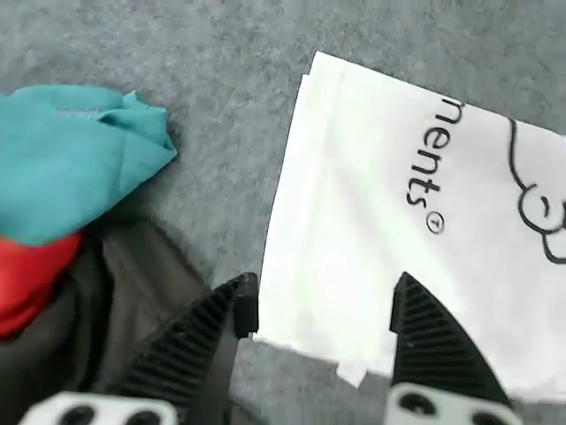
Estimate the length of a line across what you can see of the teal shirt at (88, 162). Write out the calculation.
Actual size ≈ 6.4 cm
Edge pixels: (88, 86), (88, 223)
Apparent size = 223 − 86 = 137 px
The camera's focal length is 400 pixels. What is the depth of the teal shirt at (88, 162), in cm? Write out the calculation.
Distance = focal length × actual size / apparent size = 400 × 6.4 / 137 = 18.7 cm
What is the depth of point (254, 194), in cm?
20.8
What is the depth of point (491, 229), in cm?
21.0
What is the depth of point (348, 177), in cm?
20.7
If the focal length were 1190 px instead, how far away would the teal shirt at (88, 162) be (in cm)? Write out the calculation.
Distance = focal length × actual size / apparent size = 1190 × 6.4 / 137 = 55.6 cm
